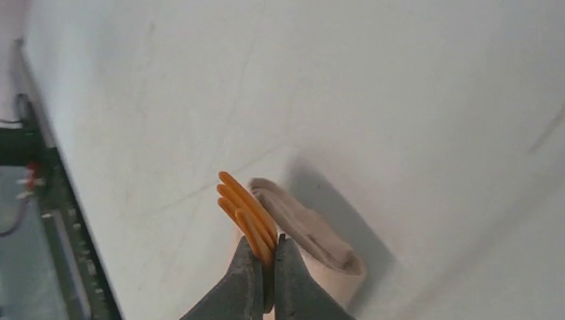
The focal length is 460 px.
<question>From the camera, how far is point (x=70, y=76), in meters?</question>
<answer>0.65 m</answer>
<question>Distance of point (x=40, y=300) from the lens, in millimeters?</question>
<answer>723 mm</answer>
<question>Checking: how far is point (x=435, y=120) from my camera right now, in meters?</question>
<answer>0.22 m</answer>
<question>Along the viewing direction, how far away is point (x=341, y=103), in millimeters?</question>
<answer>264 mm</answer>
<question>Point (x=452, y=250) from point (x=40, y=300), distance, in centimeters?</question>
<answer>72 cm</answer>
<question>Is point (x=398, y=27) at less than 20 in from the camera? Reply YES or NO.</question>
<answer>YES</answer>
